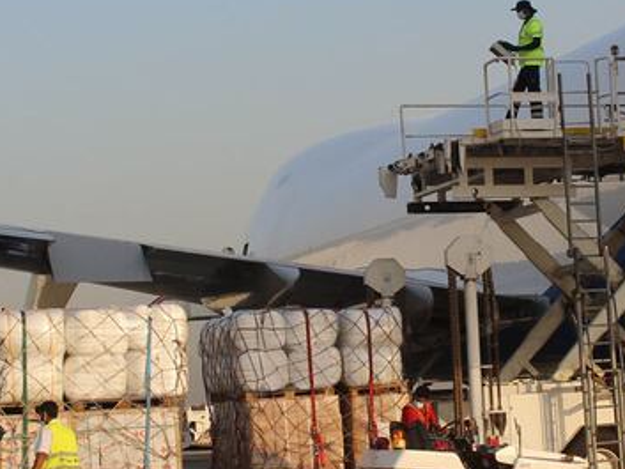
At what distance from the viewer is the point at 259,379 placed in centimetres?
1723

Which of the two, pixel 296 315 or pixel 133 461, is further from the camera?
pixel 296 315

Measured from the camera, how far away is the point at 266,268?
67.8 ft

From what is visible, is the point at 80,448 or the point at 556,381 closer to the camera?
the point at 80,448

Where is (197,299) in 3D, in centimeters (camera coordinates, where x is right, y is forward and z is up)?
(-164, 2287, -94)

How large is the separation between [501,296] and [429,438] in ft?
23.4

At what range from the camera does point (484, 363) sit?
23528 millimetres

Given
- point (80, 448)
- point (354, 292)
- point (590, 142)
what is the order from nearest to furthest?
point (80, 448) < point (590, 142) < point (354, 292)

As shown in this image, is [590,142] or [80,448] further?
[590,142]

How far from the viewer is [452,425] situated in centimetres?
1592

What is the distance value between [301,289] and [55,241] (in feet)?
14.2

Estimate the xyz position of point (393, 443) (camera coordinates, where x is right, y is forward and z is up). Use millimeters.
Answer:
(713, 13895, -1827)

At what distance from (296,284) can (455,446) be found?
6.86m

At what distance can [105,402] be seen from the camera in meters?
14.2

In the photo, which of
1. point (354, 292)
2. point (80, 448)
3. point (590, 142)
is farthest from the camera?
point (354, 292)

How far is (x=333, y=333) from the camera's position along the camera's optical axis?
17.5 m

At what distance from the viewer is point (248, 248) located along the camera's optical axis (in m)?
34.8

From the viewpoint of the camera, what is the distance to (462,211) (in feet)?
58.6

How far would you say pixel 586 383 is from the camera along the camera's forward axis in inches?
624

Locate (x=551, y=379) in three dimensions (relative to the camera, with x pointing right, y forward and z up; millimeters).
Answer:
(2529, 16736, -1537)

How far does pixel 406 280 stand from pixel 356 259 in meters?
6.35

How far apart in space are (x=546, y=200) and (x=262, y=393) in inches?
146

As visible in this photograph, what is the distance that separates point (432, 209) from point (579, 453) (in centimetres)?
339
